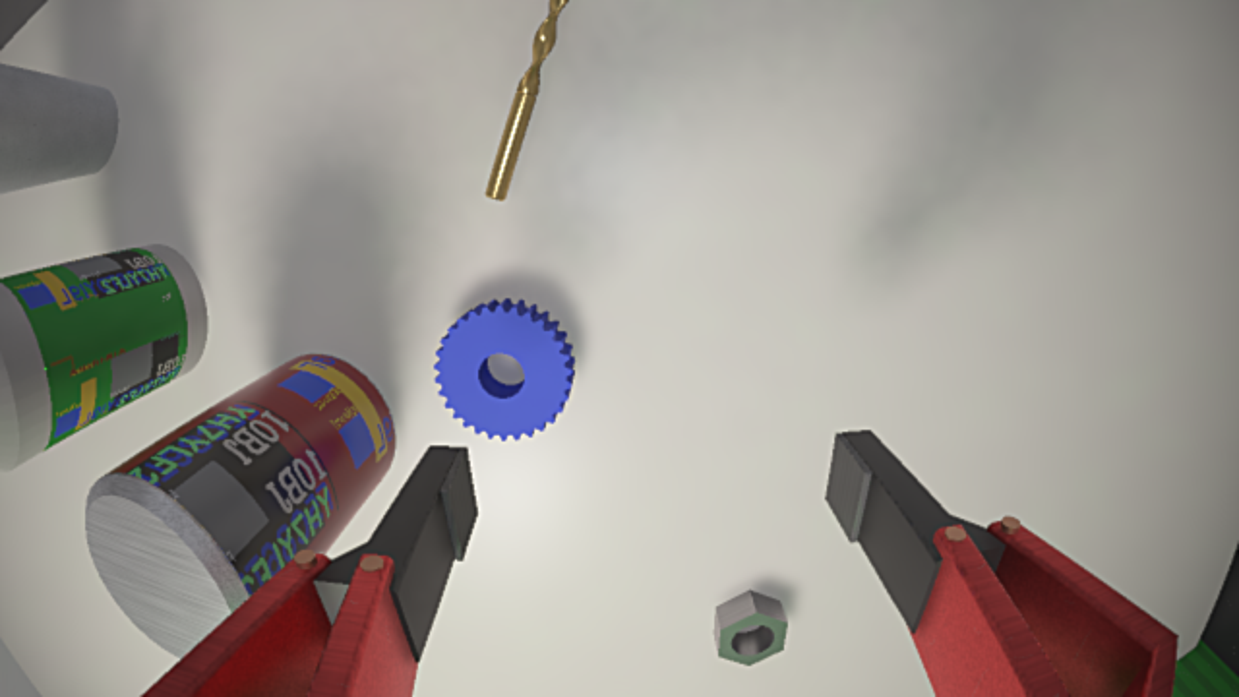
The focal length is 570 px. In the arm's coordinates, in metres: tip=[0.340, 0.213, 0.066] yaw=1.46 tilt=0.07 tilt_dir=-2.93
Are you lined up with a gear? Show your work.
Gear: pixel (494, 395)
Where the gripper would land: (644, 386)
Gap right in the image: about -0.056 m
Gap up in the image: about 0.003 m
Image right, in the arm's axes = (cos(yaw), sin(yaw)) = (cos(1.46), sin(1.46)) = (0.111, 0.994)
Image up, in the arm's axes = (-sin(yaw), cos(yaw)) = (-0.994, 0.111)
Move = gap right * image right + gap up * image up = -0.056 * (0.111, 0.994) + 0.003 * (-0.994, 0.111) = (-0.009, -0.055) m
New position = tip + move = (0.340, 0.213) + (-0.009, -0.055) = (0.331, 0.158) m
Length of the move = sqrt((-0.009)^2 + (-0.055)^2) = 0.056 m
Lined up (within 0.02 m)? 0.056 >= 0.02, so no
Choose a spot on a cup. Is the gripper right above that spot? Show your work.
Cup: pixel (53, 128)
Where the gripper would land: (644, 386)
Gap right in the image: about -0.248 m
Gap up in the image: about 0.132 m
Image right, in the arm's axes = (cos(yaw), sin(yaw)) = (cos(1.46), sin(1.46)) = (0.111, 0.994)
Image up, in the arm's axes = (-sin(yaw), cos(yaw)) = (-0.994, 0.111)
Move = gap right * image right + gap up * image up = -0.248 * (0.111, 0.994) + 0.132 * (-0.994, 0.111) = (-0.159, -0.232) m
New position = tip + move = (0.340, 0.213) + (-0.159, -0.232) = (0.181, -0.019) m
Length of the move = sqrt((-0.159)^2 + (-0.232)^2) = 0.281 m
Lined up (within 0.02 m)? 0.281 >= 0.02, so no
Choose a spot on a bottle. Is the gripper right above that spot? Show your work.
Bottle: pixel (91, 341)
Where the gripper would land: (644, 386)
Gap right in the image: about -0.197 m
Gap up in the image: about 0.042 m
Image right, in the arm's axes = (cos(yaw), sin(yaw)) = (cos(1.46), sin(1.46)) = (0.111, 0.994)
Image up, in the arm's axes = (-sin(yaw), cos(yaw)) = (-0.994, 0.111)
Move = gap right * image right + gap up * image up = -0.197 * (0.111, 0.994) + 0.042 * (-0.994, 0.111) = (-0.064, -0.191) m
New position = tip + move = (0.340, 0.213) + (-0.064, -0.191) = (0.276, 0.022) m
Length of the move = sqrt((-0.064)^2 + (-0.191)^2) = 0.201 m
Lined up (within 0.02 m)? 0.201 >= 0.02, so no
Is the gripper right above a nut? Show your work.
Nut: pixel (754, 639)
Where the gripper would land: (644, 386)
Gap right in the image: about 0.053 m
Gap up in the image: about -0.132 m
Image right, in the arm's axes = (cos(yaw), sin(yaw)) = (cos(1.46), sin(1.46)) = (0.111, 0.994)
Image up, in the arm's axes = (-sin(yaw), cos(yaw)) = (-0.994, 0.111)
Move = gap right * image right + gap up * image up = 0.053 * (0.111, 0.994) + (-0.132) * (-0.994, 0.111) = (0.137, 0.038) m
New position = tip + move = (0.340, 0.213) + (0.137, 0.038) = (0.477, 0.251) m
Length of the move = sqrt(0.137^2 + 0.038^2) = 0.142 m
Lined up (within 0.02 m)? 0.142 >= 0.02, so no
